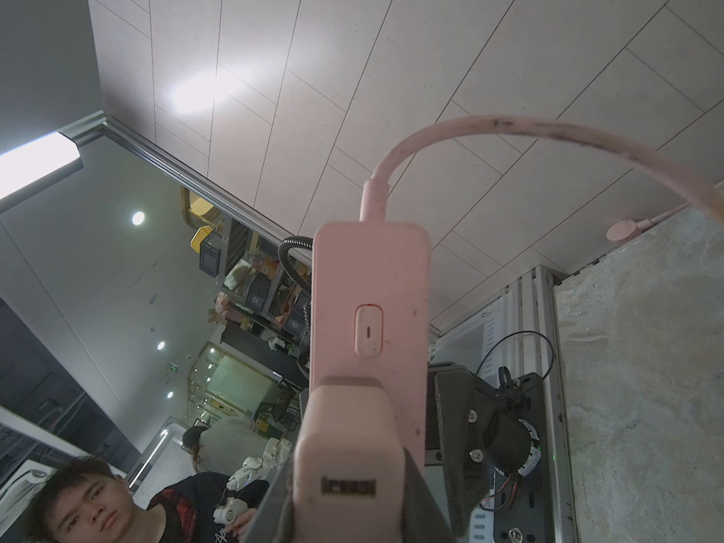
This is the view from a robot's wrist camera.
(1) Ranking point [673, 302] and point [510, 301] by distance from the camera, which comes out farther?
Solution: Point [510, 301]
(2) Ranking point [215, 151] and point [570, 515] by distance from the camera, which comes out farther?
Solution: Point [215, 151]
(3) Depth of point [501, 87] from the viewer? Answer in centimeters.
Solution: 43.3 cm
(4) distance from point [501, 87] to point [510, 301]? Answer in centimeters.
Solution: 33.3 cm
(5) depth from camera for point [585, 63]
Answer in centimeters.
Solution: 39.3 cm
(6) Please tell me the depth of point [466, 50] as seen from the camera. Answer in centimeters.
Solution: 42.2 cm
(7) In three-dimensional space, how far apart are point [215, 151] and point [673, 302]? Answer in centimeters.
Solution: 77.2 cm
